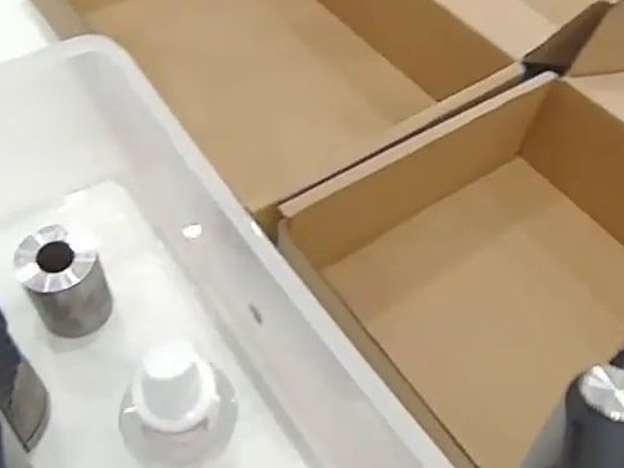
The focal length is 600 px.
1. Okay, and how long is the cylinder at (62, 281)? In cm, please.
About 6.0 centimetres.
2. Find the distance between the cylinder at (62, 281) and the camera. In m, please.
Depth: 0.276 metres.
